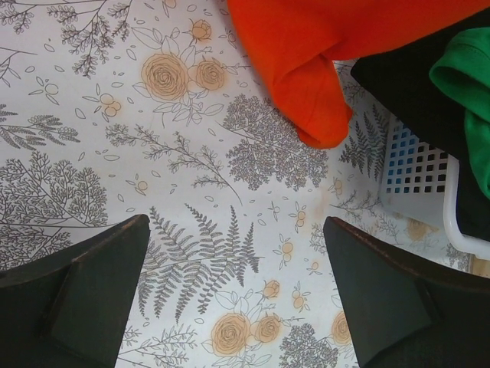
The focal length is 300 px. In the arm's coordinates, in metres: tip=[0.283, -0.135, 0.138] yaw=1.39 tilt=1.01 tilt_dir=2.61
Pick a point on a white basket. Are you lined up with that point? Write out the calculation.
White basket: pixel (419, 182)
Where the gripper would land if it went straight down: (170, 213)
Offset right in the picture ~ 0.235 m
Offset up in the picture ~ 0.030 m
Picture right, in the arm's axes = (cos(yaw), sin(yaw)) = (cos(1.39), sin(1.39)) = (0.180, 0.984)
Picture up, in the arm's axes = (-sin(yaw), cos(yaw)) = (-0.984, 0.180)
Move = offset right * picture right + offset up * picture up = 0.235 * (0.180, 0.984) + 0.030 * (-0.984, 0.180) = (0.013, 0.237) m
New position = tip + move = (0.283, -0.135) + (0.013, 0.237) = (0.296, 0.102) m
Length of the move = sqrt(0.013**2 + 0.237**2) = 0.237 m
Lined up (within 0.02 m)? 0.237 >= 0.02, so no
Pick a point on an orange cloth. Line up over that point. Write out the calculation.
Orange cloth: pixel (292, 38)
Where the gripper would land if it went straight down: (170, 213)
Offset right in the picture ~ 0.096 m
Offset up in the picture ~ 0.156 m
Picture right, in the arm's axes = (cos(yaw), sin(yaw)) = (cos(1.39), sin(1.39)) = (0.180, 0.984)
Picture up, in the arm's axes = (-sin(yaw), cos(yaw)) = (-0.984, 0.180)
Move = offset right * picture right + offset up * picture up = 0.096 * (0.180, 0.984) + 0.156 * (-0.984, 0.180) = (-0.136, 0.123) m
New position = tip + move = (0.283, -0.135) + (-0.136, 0.123) = (0.147, -0.012) m
Length of the move = sqrt((-0.136)**2 + 0.123**2) = 0.183 m
Lined up to begin with (within 0.02 m)? 0.183 >= 0.02, so no
